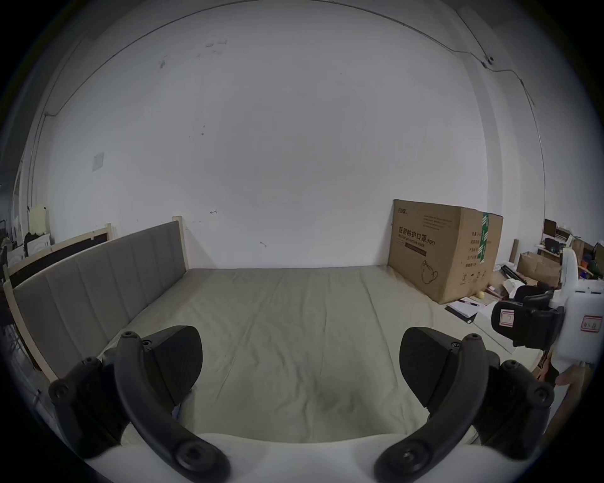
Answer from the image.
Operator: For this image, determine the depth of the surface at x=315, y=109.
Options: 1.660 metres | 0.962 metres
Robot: 0.962 metres
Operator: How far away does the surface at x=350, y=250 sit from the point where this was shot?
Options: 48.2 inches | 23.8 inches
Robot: 48.2 inches
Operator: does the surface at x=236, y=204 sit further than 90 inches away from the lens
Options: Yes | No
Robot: No
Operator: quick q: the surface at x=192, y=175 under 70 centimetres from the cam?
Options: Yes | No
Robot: No
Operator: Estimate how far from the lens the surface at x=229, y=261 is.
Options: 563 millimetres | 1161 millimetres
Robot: 1161 millimetres
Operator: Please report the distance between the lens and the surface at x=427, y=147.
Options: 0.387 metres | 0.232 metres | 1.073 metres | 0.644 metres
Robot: 1.073 metres
